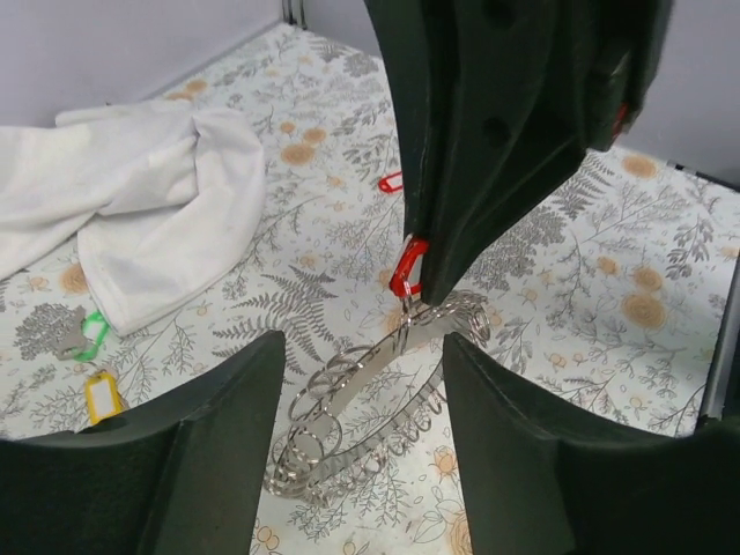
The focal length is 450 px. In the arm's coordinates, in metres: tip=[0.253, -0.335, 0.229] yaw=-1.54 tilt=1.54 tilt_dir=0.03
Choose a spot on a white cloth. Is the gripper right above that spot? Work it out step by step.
White cloth: at (155, 182)
Spot straight below the gripper: (355, 497)
Error right in the picture ≈ -0.202 m
Error up in the picture ≈ 0.275 m
Picture right, in the arm's axes = (cos(yaw), sin(yaw)) = (cos(-1.54), sin(-1.54)) = (0.031, -1.000)
Picture up, in the arm's axes = (-sin(yaw), cos(yaw)) = (1.000, 0.031)
Move = error right × picture right + error up × picture up = -0.202 × (0.031, -1.000) + 0.275 × (1.000, 0.031) = (0.269, 0.211) m
Target = tip + move = (0.253, -0.335) + (0.269, 0.211) = (0.522, -0.124) m
Distance to move = √(0.269² + 0.211²) = 0.342 m
Lined up (within 0.02 m)? 0.342 ≥ 0.02, so no
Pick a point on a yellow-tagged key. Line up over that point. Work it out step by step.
Yellow-tagged key: at (101, 392)
Spot straight below the gripper: (355, 497)
Error right in the picture ≈ -0.204 m
Error up in the picture ≈ 0.075 m
Picture right, in the arm's axes = (cos(yaw), sin(yaw)) = (cos(-1.54), sin(-1.54)) = (0.031, -1.000)
Picture up, in the arm's axes = (-sin(yaw), cos(yaw)) = (1.000, 0.031)
Move = error right × picture right + error up × picture up = -0.204 × (0.031, -1.000) + 0.075 × (1.000, 0.031) = (0.069, 0.206) m
Target = tip + move = (0.253, -0.335) + (0.069, 0.206) = (0.322, -0.129) m
Distance to move = √(0.069² + 0.206²) = 0.217 m
Lined up already (within 0.02 m)? 0.217 ≥ 0.02, so no
